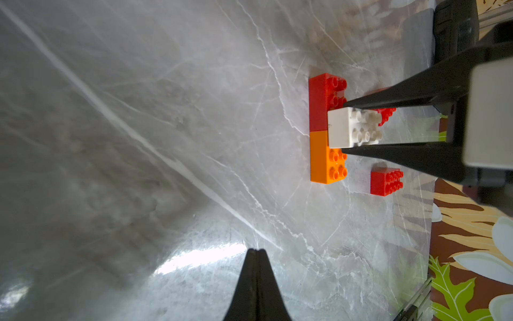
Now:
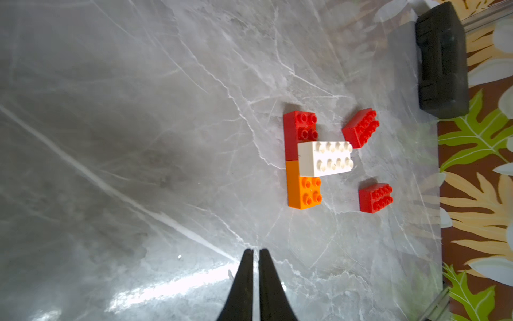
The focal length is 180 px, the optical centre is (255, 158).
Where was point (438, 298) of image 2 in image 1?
[422, 287]
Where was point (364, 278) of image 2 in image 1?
[367, 261]
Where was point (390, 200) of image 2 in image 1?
[401, 185]
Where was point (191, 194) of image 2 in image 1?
[211, 144]
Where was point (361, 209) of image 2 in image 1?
[371, 192]
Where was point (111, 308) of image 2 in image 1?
[111, 266]
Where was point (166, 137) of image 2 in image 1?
[187, 68]
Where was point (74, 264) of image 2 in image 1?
[66, 207]
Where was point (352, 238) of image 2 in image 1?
[361, 220]
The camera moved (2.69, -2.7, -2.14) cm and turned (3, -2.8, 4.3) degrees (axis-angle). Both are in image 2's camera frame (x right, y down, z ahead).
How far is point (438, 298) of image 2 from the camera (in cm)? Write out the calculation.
In image 1: (422, 287)
Lens distortion: small, but non-square pixels can throw off triangulation
Depth ~ 47.8 cm
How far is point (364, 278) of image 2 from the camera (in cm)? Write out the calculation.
In image 1: (367, 261)
Lens distortion: small, but non-square pixels can throw off triangulation
Depth ~ 28.2 cm
